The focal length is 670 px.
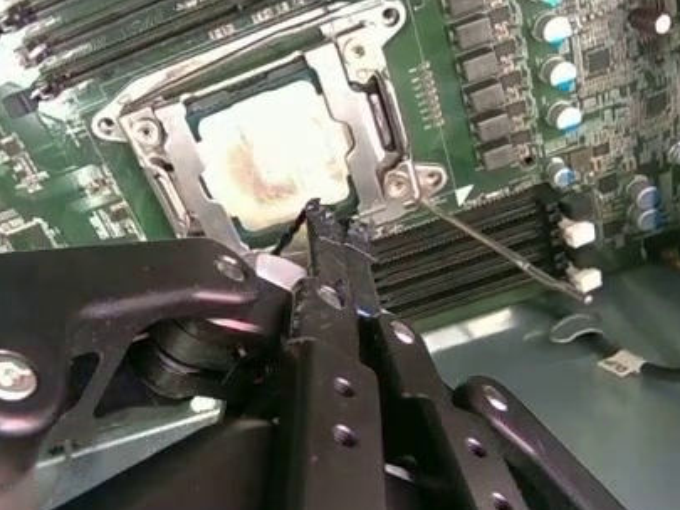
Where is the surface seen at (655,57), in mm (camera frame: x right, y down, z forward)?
(99, -62, 221)

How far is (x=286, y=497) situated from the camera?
0.068 metres

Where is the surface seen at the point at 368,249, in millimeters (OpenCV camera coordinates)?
(6, -1, 157)

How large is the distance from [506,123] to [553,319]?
80 mm

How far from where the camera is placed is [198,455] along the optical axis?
7.5cm

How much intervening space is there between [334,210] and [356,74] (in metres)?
0.046

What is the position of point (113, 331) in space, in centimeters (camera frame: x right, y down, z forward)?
(-3.1, 1.0, 8.9)

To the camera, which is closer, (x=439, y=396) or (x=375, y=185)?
(x=439, y=396)

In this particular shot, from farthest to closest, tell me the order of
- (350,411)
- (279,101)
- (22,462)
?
(279,101) > (350,411) > (22,462)

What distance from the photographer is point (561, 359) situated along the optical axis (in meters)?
0.240

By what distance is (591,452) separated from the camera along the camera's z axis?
20.6cm

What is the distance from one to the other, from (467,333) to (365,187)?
0.257 ft

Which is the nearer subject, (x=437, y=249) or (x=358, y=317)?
(x=358, y=317)

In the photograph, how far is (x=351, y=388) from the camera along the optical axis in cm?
9.3

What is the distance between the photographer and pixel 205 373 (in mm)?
107

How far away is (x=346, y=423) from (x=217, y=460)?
0.057 ft

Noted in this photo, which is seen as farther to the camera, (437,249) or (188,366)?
(437,249)

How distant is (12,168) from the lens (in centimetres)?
21.2

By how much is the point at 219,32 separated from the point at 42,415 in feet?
0.514

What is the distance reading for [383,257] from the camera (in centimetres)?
24.5

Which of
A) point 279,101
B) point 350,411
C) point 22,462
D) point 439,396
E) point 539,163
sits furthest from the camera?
point 539,163

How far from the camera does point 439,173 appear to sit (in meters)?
0.231

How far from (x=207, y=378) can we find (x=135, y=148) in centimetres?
12.3
